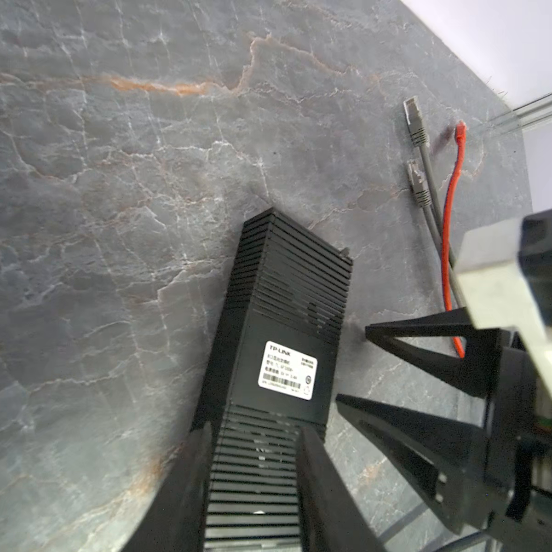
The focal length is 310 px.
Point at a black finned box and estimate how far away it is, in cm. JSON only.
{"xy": [268, 380], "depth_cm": 14.5}
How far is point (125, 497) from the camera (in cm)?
12.9
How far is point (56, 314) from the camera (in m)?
0.122
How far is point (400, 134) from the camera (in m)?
0.297
